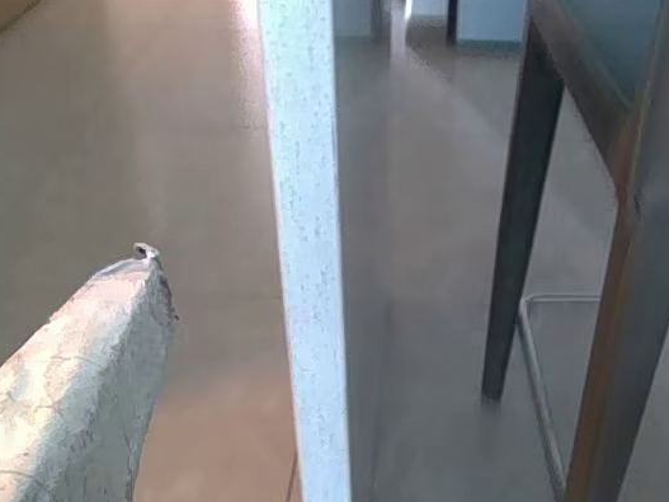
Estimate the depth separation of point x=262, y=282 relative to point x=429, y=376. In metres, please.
About 0.2 m.
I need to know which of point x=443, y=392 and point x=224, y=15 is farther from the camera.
Point x=224, y=15.
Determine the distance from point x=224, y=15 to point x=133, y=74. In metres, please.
About 0.5 m.
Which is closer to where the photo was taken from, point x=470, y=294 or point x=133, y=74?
Point x=470, y=294.
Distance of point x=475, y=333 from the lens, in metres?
About 1.2 m.
